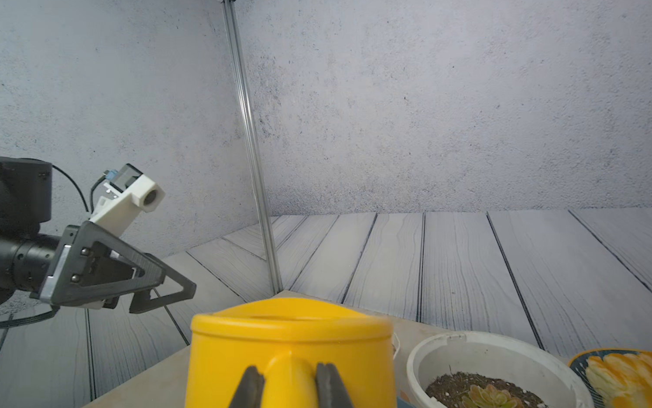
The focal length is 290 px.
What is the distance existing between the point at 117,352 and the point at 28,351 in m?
0.172

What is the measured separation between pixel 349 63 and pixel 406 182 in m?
0.318

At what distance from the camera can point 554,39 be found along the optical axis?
526mm

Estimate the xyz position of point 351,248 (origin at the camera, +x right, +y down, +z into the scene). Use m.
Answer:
(0.069, 0.120, 0.860)

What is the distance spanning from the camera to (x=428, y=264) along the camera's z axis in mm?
728

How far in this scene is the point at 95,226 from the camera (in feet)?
0.784

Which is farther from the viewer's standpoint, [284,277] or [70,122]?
[284,277]

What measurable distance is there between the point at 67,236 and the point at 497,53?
0.698 m

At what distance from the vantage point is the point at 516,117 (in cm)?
58.2

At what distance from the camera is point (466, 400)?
1.148ft

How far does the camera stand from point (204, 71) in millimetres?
883

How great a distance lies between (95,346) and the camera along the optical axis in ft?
2.046

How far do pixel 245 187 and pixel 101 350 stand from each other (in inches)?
22.88

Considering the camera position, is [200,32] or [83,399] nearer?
[83,399]

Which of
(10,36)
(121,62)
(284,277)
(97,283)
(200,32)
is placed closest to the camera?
(97,283)

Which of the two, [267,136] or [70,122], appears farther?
[267,136]

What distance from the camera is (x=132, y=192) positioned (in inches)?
11.52

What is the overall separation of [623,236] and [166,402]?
0.835m

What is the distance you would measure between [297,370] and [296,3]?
934mm

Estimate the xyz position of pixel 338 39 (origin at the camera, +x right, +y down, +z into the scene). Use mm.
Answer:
(28, -395, 769)

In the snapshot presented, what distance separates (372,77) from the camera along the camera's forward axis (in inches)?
28.95

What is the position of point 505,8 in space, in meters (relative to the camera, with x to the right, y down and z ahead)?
(0.306, -0.317, 0.553)

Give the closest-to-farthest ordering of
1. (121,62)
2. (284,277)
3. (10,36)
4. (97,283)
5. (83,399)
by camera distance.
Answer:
(97,283)
(10,36)
(83,399)
(121,62)
(284,277)
